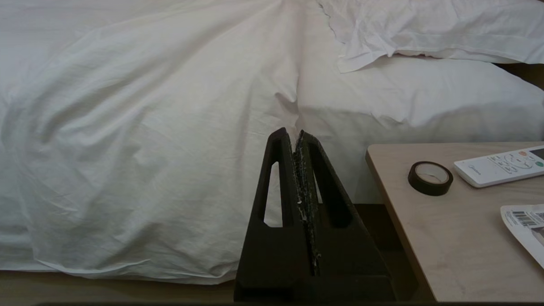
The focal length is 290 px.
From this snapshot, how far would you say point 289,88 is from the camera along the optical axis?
1.443ft

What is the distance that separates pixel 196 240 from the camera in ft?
1.529

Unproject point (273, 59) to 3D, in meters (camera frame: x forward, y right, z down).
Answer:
(0.459, 0.002, -0.148)

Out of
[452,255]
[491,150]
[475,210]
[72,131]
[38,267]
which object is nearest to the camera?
[452,255]

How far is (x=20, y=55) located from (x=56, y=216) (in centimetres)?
33.0

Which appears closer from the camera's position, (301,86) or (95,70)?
(95,70)

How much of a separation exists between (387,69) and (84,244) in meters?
0.631

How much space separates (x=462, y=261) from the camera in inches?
12.35

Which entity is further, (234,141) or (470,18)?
(470,18)

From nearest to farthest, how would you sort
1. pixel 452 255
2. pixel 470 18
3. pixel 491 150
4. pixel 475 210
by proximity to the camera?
pixel 452 255
pixel 475 210
pixel 491 150
pixel 470 18

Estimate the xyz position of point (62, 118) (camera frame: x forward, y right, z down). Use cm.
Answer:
(42.3, -30.6, -5.1)

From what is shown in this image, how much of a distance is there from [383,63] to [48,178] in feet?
2.006

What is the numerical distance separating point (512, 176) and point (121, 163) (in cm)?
57.1

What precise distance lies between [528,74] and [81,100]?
33.58 inches

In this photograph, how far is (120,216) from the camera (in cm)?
46.1

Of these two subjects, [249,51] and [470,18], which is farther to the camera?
[470,18]

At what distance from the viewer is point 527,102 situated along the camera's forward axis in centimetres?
50.8

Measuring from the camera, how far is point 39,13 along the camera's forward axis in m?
0.808

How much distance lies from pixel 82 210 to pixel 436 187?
52.8 cm

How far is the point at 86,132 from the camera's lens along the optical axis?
16.91 inches

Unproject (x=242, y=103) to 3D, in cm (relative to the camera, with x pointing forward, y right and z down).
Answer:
(43.0, -4.5, -7.4)

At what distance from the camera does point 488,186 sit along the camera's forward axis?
40.6 cm

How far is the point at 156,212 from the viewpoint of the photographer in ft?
1.460
